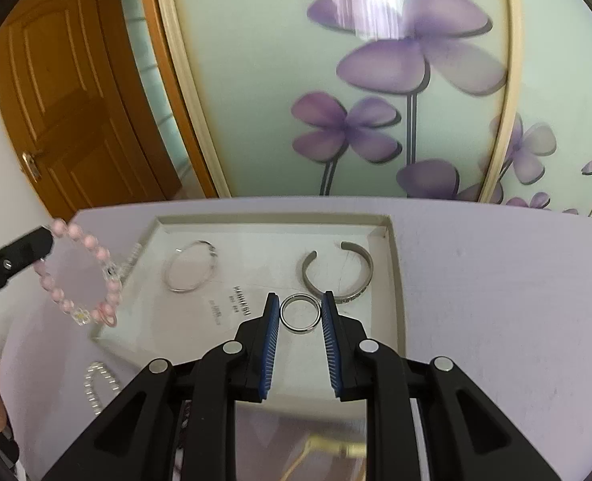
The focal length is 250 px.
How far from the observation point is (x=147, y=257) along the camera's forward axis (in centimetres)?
27.5

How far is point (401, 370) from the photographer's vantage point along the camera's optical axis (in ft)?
0.214

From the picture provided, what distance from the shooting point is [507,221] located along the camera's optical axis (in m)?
0.241

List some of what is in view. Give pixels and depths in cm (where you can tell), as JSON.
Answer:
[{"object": "tray", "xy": [395, 282], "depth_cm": 20.1}, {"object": "cuff bangle", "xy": [336, 271]}, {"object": "yellow watch", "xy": [322, 465]}, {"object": "silver ring", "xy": [301, 313]}]

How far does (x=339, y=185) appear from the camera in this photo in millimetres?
691

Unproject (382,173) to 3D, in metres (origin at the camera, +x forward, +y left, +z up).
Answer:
(0.631, -0.236, 0.185)

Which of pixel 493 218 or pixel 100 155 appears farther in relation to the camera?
pixel 100 155

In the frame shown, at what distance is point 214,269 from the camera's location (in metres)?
0.257

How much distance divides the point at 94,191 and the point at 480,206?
1649 millimetres

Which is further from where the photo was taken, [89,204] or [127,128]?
[127,128]

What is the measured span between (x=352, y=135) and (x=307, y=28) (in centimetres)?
29.1

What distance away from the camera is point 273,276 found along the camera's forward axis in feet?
0.791

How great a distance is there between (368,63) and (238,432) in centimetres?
63.8

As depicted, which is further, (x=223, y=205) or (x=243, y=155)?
(x=243, y=155)

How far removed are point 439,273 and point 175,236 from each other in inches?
12.28

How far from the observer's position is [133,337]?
0.207 metres

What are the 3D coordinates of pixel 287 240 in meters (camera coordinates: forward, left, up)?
(0.268, 0.010, 0.000)

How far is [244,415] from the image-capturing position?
153 mm
